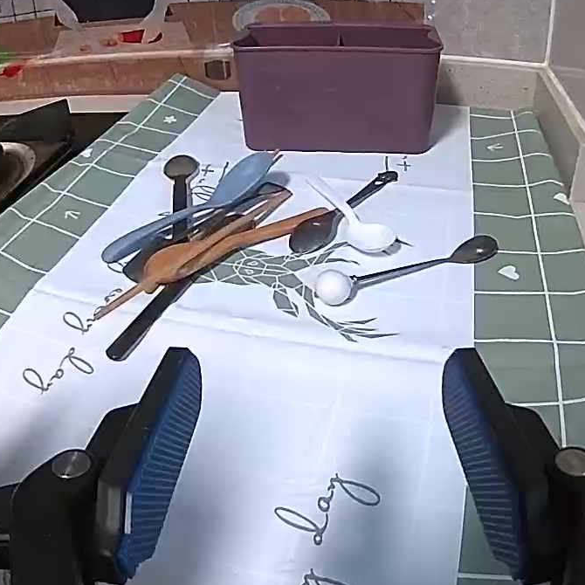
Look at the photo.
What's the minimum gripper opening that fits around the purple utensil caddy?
about 17.9 cm
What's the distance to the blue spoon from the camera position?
about 42.9 cm
